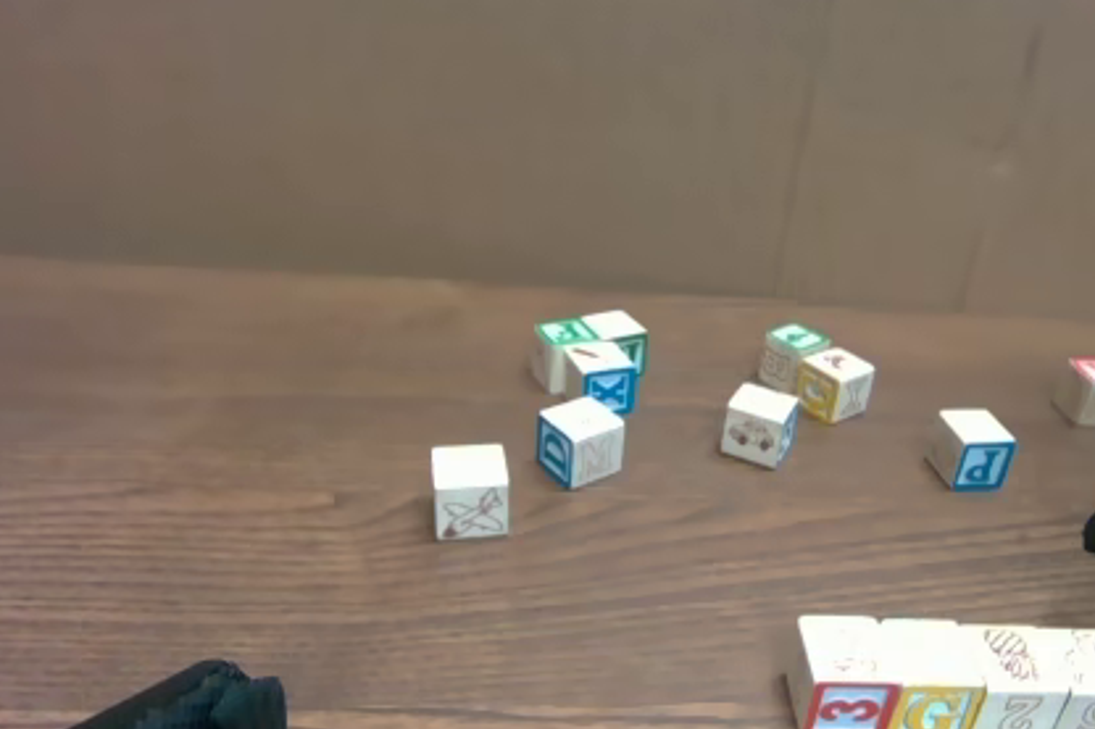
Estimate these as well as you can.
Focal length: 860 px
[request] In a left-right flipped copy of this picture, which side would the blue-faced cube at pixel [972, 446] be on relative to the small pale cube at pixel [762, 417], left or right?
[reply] left
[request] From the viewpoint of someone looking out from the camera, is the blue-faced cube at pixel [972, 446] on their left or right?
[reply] right
